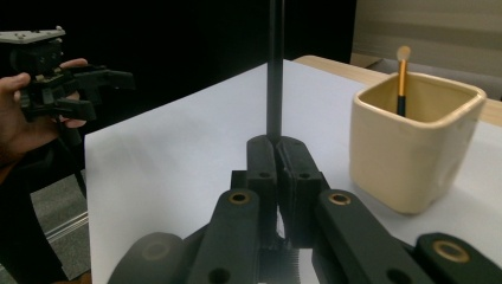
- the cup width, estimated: 10.7 cm
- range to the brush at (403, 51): 25.3 cm
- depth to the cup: 20.5 cm
